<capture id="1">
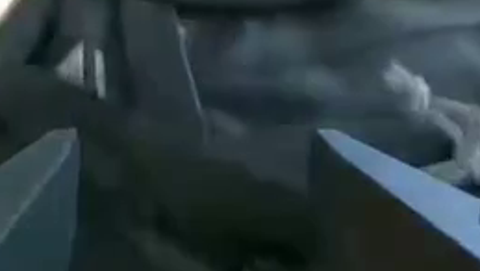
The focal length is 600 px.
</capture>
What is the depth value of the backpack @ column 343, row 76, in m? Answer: Close to 0.357 meters.
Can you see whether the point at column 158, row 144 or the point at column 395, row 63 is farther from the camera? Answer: The point at column 395, row 63, I'd say.
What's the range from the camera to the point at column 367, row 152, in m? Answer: Around 0.099 meters.
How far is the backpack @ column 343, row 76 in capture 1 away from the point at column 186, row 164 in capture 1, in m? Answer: Somewhere around 0.133 meters.
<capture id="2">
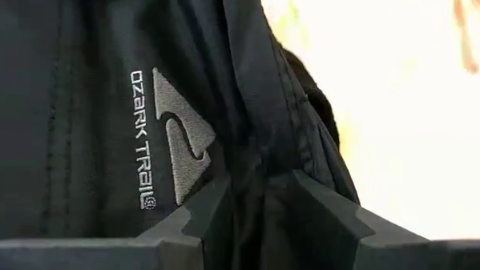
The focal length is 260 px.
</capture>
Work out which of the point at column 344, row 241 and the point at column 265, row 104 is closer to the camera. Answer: the point at column 344, row 241
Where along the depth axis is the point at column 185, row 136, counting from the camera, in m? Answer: 0.120 meters.
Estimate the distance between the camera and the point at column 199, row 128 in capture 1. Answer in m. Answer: About 0.313 meters from the camera.
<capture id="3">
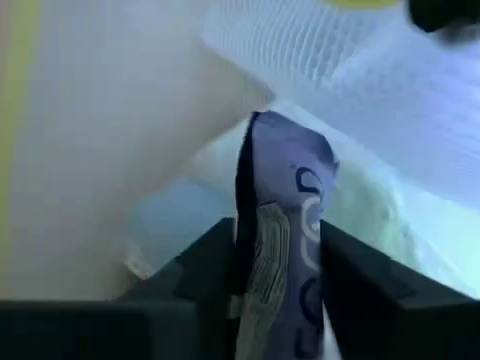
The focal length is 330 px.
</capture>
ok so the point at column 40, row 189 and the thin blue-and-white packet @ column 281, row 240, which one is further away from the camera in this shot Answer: My answer is the point at column 40, row 189.
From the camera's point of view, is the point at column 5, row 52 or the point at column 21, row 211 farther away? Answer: The more distant is the point at column 5, row 52.
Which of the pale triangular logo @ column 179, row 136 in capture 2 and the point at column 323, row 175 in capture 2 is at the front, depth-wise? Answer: the point at column 323, row 175 in capture 2
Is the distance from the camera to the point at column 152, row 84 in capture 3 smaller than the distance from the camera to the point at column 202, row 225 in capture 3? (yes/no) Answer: No.
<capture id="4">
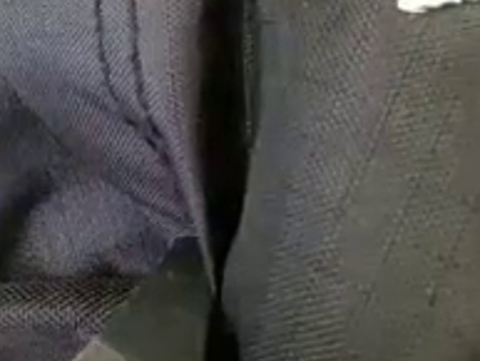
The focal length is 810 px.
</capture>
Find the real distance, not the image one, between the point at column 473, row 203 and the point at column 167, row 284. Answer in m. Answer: 0.033 meters
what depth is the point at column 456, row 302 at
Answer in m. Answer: Around 0.073 meters.
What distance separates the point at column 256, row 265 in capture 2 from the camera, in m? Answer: Maybe 0.095 meters.
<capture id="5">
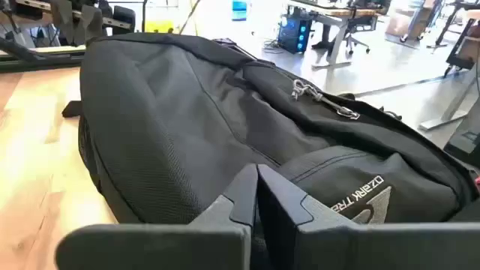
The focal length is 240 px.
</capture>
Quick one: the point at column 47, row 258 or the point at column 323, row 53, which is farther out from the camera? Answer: The point at column 323, row 53, I'd say.
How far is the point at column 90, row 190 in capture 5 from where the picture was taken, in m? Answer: It's about 0.289 meters away.
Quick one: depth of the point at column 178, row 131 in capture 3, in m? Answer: Around 0.188 meters.
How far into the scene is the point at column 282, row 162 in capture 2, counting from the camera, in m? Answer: Somewhere near 0.108 meters.
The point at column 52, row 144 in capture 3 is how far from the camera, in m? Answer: It's about 0.150 meters away.
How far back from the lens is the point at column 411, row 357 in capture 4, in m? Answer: 0.070 meters from the camera.
